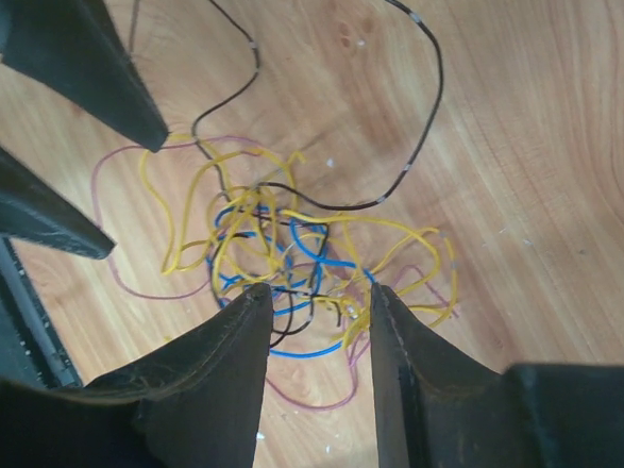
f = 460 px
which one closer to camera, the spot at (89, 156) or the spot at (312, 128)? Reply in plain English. For the spot at (89, 156) versus the spot at (312, 128), closer to the camera is the spot at (312, 128).
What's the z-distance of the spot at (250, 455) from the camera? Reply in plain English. The range from the camera to the spot at (250, 455) is 4.6 inches.
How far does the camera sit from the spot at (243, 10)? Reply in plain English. The spot at (243, 10) lies at roughly 8.3 inches from the camera.
